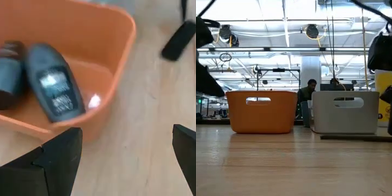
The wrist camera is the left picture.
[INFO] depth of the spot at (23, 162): 6.2 cm
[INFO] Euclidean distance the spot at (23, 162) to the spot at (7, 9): 21.9 cm
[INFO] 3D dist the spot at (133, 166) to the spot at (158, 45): 20.1 cm
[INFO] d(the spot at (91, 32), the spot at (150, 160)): 15.4 cm
